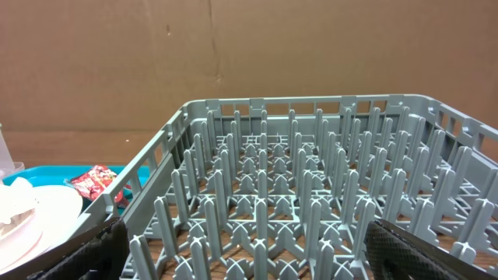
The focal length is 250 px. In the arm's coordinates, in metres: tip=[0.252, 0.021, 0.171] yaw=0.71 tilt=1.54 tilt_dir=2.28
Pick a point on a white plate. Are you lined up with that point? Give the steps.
White plate: pixel (59, 199)
Going straight down, the gripper lands: below the image
Error right in the image: about -0.291 m
Error up in the image: about 0.224 m
Image right, in the arm's axes = (cos(yaw), sin(yaw)) = (cos(0.71), sin(0.71)) = (0.758, 0.652)
Image up, in the arm's axes = (-sin(yaw), cos(yaw)) = (-0.652, 0.758)
Move = error right * image right + error up * image up = -0.291 * (0.758, 0.652) + 0.224 * (-0.652, 0.758) = (-0.367, -0.020) m
New position = tip + move = (0.252, 0.021) + (-0.367, -0.020) = (-0.115, 0.001) m
Distance to move = sqrt((-0.367)^2 + (-0.020)^2) = 0.368 m
Lined up (within 0.02 m)? 0.368 >= 0.02, so no
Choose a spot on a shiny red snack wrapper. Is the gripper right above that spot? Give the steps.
Shiny red snack wrapper: pixel (90, 183)
Going straight down, the gripper lands: below the image
Error right in the image: about -0.264 m
Error up in the image: about 0.262 m
Image right, in the arm's axes = (cos(yaw), sin(yaw)) = (cos(0.71), sin(0.71)) = (0.758, 0.652)
Image up, in the arm's axes = (-sin(yaw), cos(yaw)) = (-0.652, 0.758)
Move = error right * image right + error up * image up = -0.264 * (0.758, 0.652) + 0.262 * (-0.652, 0.758) = (-0.371, 0.026) m
New position = tip + move = (0.252, 0.021) + (-0.371, 0.026) = (-0.119, 0.047) m
Distance to move = sqrt((-0.371)^2 + 0.026^2) = 0.372 m
Lined up (within 0.02 m)? 0.372 >= 0.02, so no
